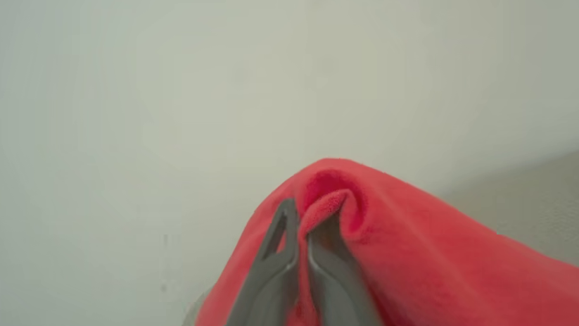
how far is the point at (121, 257) from the point at (471, 43) in real life
In millimetres, please. Write numbers in words.
Answer:
six hundred seventy-four millimetres
Determine whether the point at (214, 72) is positioned farther from the camera than the point at (453, 113).
Answer:
no
Given 300 millimetres, is the point at (471, 43) nearer the camera than that?
Answer:
no
At what distance from the camera does the point at (170, 22) appear? In millimetres, please. Write numbers in words.
Answer:
four hundred sixty-three millimetres
